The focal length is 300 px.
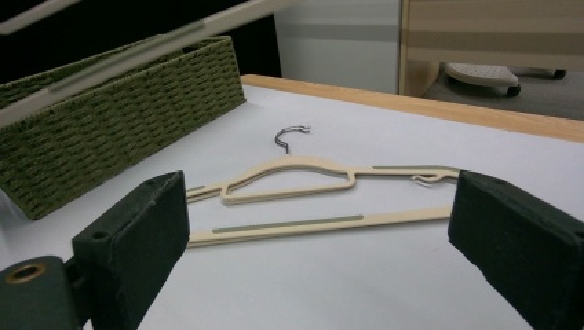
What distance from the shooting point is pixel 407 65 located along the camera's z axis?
1474 mm

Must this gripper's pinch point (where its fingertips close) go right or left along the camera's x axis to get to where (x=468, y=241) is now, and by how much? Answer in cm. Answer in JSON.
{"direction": "right", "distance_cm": 4.4}

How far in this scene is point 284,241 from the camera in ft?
0.936

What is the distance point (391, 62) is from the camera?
1.476 metres

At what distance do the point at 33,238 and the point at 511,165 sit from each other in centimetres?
54.4

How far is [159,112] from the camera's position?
45.7 cm

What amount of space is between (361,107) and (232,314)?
1.190 ft

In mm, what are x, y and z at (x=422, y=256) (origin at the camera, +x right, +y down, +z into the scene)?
(109, 77, 248)

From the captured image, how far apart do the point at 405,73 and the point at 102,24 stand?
129.3 centimetres

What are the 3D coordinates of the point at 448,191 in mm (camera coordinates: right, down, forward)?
(159, 28, 302)

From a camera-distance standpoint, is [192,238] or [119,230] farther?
[192,238]

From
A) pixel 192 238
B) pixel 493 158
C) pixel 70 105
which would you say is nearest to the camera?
pixel 192 238

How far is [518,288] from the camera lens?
0.073 meters

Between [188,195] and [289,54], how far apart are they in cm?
158.3

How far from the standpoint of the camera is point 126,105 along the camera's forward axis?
1.374 ft

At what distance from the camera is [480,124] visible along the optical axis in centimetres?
42.6

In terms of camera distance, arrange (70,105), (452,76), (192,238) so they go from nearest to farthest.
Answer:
(192,238) < (70,105) < (452,76)

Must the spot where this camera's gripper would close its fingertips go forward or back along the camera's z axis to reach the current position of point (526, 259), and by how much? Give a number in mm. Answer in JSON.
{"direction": "back", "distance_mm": 42}

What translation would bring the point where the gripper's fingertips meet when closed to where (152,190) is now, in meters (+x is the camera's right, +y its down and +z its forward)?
(-0.046, 0.000, -0.033)

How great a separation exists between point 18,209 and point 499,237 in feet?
1.757

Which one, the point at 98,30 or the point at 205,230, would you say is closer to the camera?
the point at 205,230

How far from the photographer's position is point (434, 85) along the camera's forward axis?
186.0 cm

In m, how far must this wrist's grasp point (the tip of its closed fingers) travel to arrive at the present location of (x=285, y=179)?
0.252

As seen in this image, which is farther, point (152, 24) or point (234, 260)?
point (152, 24)

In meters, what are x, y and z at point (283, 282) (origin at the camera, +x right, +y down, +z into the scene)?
(-0.007, 0.099, 0.250)

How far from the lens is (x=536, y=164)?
1.029 ft

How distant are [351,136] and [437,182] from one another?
0.135 m
